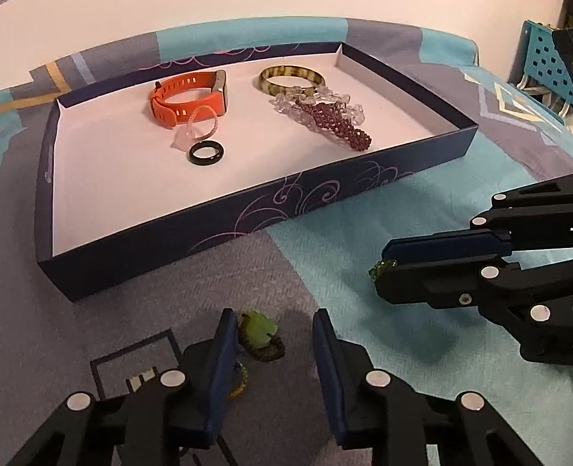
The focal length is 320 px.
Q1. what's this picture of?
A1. Black robot grippers working with small jewelry-like pieces next to a tray on a patterned cloth.

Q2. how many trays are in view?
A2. Just one

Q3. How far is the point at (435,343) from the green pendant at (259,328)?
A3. Close to 8.1cm.

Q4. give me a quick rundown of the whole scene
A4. A tray with a dark rim and pale inside sits on a patterned teal and grey cloth, holding an orange band and some bracelet-like or beaded items. Black gripper fingers come in from the bottom edge, with a small greenish piece by their tips. Another black gripper reaches in from the right with a small shiny piece at its tip.

